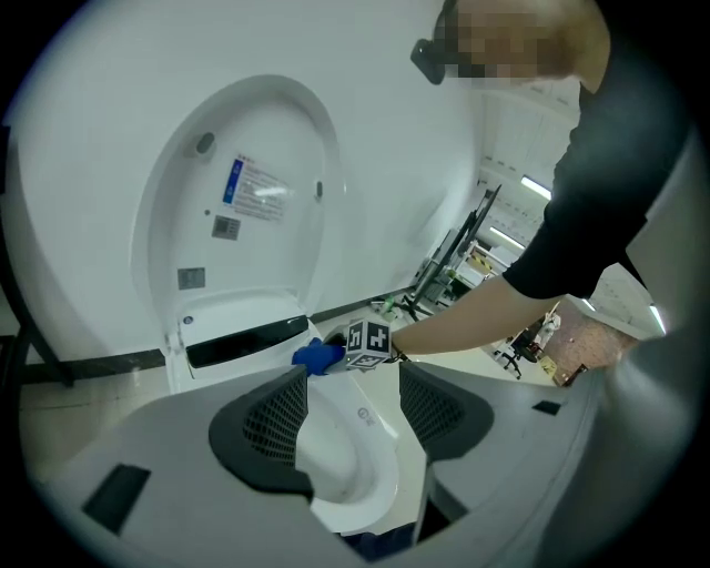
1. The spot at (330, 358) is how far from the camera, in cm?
The camera is 35.3 centimeters from the spot at (330, 358).
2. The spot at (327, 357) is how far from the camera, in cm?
The camera is 35.4 centimeters from the spot at (327, 357).
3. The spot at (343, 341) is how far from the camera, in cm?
The camera is 36.6 centimeters from the spot at (343, 341).
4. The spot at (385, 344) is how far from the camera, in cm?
The camera is 30.3 centimeters from the spot at (385, 344).
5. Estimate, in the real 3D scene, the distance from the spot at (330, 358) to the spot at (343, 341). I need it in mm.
approx 50 millimeters
